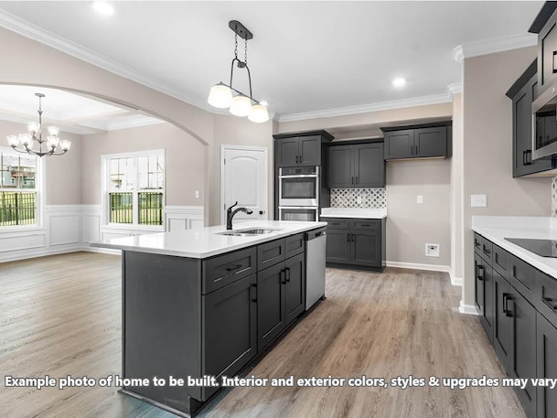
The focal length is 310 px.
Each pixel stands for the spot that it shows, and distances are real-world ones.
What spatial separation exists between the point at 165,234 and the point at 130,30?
1972 mm

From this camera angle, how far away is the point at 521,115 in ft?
8.57

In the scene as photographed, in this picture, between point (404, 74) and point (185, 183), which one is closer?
point (404, 74)

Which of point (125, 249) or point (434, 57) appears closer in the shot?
point (125, 249)

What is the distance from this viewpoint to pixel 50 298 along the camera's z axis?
3674mm

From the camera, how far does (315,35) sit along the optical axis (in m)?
2.92

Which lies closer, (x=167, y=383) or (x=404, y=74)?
(x=167, y=383)

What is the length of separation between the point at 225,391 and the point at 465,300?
2.60 m

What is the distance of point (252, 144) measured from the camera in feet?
17.8

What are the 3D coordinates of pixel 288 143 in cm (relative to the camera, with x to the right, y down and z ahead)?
(18, -116, 545)

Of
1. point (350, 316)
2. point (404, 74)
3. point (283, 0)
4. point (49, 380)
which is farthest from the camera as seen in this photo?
point (404, 74)

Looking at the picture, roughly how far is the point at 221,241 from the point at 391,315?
2.06 meters

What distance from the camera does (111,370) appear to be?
2.12 metres

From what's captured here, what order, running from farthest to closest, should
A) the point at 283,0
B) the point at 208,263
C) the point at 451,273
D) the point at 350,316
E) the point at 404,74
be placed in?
the point at 451,273 → the point at 404,74 → the point at 350,316 → the point at 283,0 → the point at 208,263

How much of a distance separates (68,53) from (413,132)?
4.52 metres

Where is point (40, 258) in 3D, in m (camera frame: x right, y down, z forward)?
(-4.70, 0.97, 6.18)

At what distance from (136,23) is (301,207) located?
3498mm

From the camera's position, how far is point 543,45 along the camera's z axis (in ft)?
6.24

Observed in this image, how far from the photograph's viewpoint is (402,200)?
5.24 m

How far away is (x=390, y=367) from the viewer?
7.05 ft

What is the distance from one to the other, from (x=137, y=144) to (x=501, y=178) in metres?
6.20

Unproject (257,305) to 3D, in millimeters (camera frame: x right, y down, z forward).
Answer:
(-145, 673, 2151)

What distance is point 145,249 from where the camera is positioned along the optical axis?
1.73m
